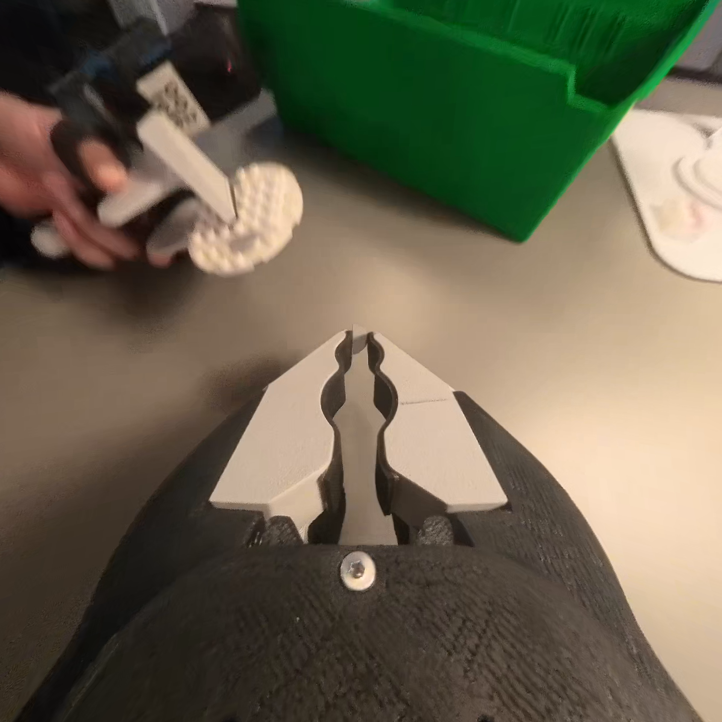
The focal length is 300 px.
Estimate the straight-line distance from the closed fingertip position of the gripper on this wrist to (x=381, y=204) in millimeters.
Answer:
158

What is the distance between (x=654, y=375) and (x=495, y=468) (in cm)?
19.6

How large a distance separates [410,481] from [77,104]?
0.809ft

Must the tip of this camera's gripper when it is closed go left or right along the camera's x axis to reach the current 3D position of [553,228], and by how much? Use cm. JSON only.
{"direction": "right", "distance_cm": 15.7}

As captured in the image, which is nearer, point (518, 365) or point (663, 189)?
point (518, 365)

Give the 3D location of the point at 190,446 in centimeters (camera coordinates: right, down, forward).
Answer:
(-9.4, 4.8, 16.8)

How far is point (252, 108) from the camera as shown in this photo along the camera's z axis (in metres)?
0.316

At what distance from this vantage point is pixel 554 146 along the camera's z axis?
0.174 metres

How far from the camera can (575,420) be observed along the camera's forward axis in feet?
0.585

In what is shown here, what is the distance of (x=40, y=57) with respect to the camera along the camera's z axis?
71.43 inches

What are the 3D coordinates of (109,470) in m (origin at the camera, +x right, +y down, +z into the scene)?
(-0.134, 0.059, 0.161)

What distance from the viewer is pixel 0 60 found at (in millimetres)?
1725

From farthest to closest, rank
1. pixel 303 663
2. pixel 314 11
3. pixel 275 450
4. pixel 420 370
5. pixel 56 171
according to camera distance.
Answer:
pixel 314 11
pixel 56 171
pixel 420 370
pixel 275 450
pixel 303 663

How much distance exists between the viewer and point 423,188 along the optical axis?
255mm

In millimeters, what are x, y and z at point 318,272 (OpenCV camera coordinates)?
(-31, -65, 223)

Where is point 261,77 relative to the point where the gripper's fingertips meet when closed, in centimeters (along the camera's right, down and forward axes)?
(-8.7, -23.7, 11.5)

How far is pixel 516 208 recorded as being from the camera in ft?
0.714

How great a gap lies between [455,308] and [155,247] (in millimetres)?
191

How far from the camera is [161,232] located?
0.180 metres

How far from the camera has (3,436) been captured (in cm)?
16.8

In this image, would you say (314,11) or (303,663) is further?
(314,11)

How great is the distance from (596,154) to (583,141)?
0.596 ft

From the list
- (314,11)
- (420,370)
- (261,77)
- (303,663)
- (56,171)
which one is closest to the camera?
(303,663)

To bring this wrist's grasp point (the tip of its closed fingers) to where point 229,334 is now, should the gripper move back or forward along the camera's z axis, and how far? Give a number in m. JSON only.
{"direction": "forward", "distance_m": 0.046}

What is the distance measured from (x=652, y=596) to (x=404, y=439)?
0.544ft

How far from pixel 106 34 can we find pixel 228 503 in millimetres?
3339

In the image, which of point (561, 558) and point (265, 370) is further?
point (265, 370)
